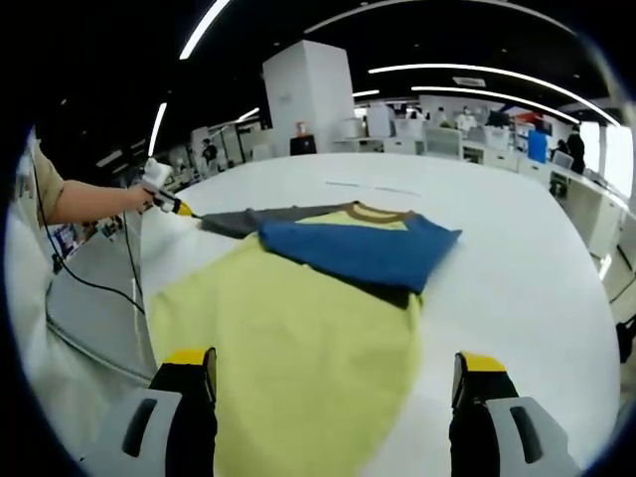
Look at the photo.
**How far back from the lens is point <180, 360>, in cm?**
7.6cm

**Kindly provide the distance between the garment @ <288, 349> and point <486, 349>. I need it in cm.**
17.3cm

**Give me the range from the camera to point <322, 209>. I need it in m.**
0.430m

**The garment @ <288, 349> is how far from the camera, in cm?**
16.9cm

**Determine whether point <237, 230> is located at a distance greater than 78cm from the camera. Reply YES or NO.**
NO

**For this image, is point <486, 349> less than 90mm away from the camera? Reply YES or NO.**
NO

